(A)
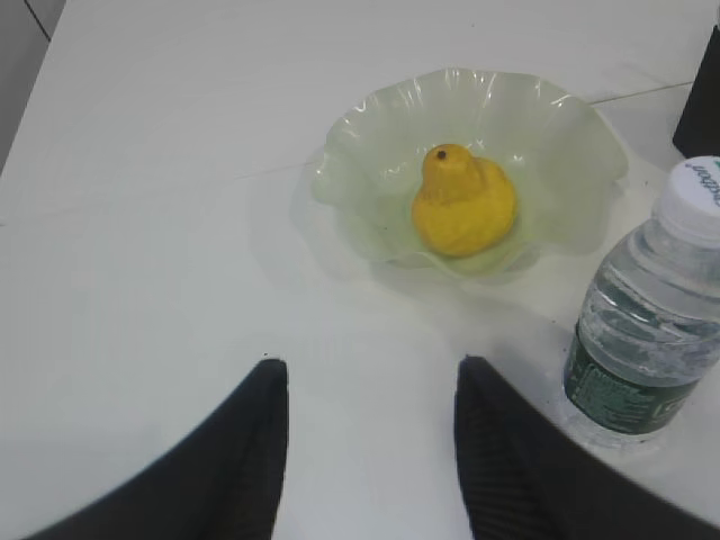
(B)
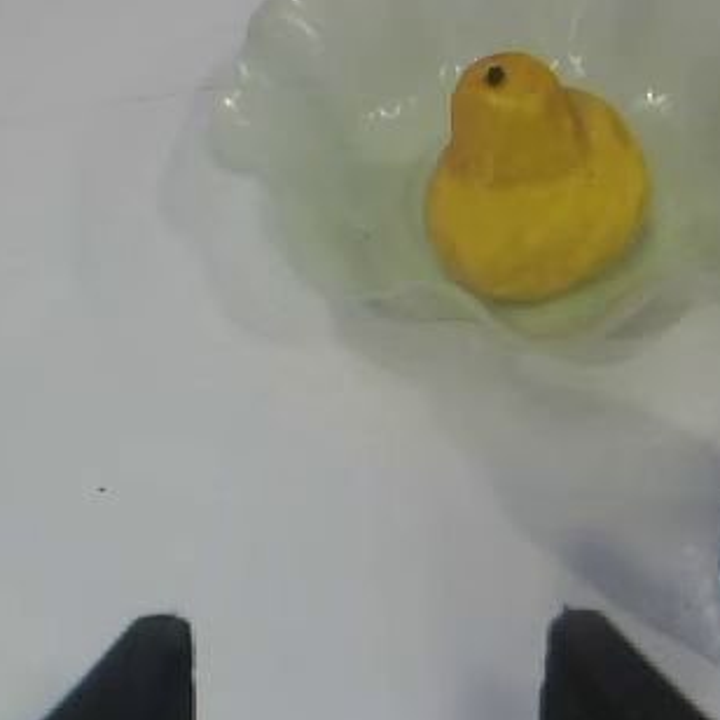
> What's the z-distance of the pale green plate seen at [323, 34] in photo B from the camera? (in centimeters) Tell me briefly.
Roughly 43.6 cm from the viewpoint.
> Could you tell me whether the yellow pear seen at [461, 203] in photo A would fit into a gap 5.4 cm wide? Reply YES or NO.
NO
